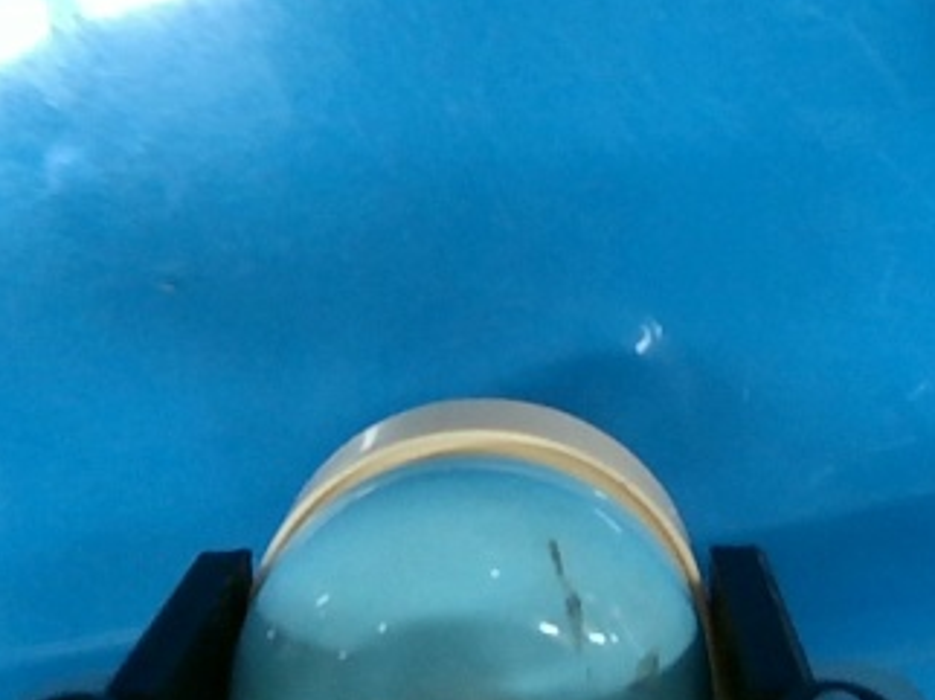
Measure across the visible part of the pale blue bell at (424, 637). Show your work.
Physical size ≈ 5.4 cm
Edges: (242, 637), (709, 637)
Size in the image = 709 − 242 = 467 px
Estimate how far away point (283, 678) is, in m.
0.120
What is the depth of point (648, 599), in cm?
12.5
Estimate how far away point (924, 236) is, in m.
0.165
